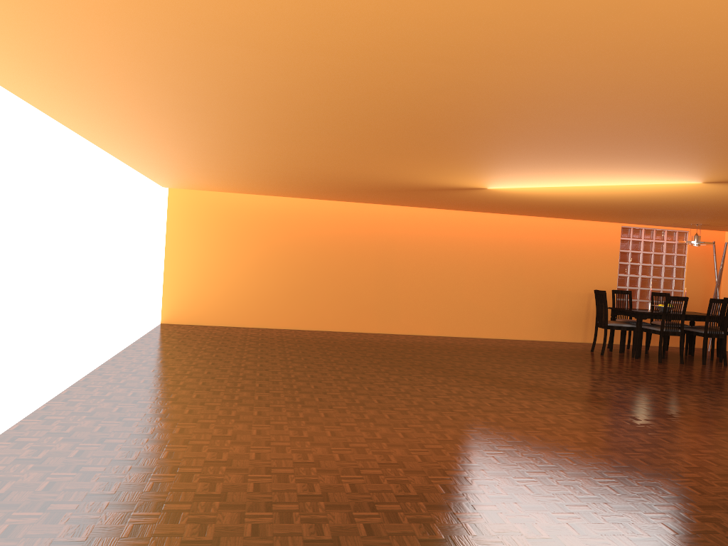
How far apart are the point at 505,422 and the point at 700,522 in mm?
1565

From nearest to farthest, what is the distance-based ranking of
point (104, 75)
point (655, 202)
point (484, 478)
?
point (104, 75) → point (484, 478) → point (655, 202)

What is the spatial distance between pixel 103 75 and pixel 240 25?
1.01 meters

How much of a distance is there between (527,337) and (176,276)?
488 centimetres

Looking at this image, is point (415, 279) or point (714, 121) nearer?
point (714, 121)

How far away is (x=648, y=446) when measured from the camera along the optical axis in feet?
12.4

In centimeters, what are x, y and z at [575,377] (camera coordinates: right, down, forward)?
(202, 100, 604)

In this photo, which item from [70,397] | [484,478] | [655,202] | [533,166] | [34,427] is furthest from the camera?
[655,202]

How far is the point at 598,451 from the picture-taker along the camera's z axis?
3.59 meters

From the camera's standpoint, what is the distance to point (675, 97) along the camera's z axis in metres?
2.44

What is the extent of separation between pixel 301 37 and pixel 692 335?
7.90 metres

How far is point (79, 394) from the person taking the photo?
413cm

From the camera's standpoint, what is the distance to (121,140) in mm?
4327

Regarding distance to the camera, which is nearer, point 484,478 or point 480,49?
point 480,49

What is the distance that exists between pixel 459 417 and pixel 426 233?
4714mm

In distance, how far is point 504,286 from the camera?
29.0 feet

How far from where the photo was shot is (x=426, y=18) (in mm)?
1807

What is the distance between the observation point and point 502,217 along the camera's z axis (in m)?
8.80

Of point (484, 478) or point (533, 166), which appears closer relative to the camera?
point (484, 478)

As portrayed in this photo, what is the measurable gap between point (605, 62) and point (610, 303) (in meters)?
7.62

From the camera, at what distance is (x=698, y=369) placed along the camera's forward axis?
714 cm

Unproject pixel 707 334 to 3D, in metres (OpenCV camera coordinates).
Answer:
(4.11, 0.74, 7.56)

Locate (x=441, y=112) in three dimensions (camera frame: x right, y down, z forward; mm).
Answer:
(362, -746, 2932)
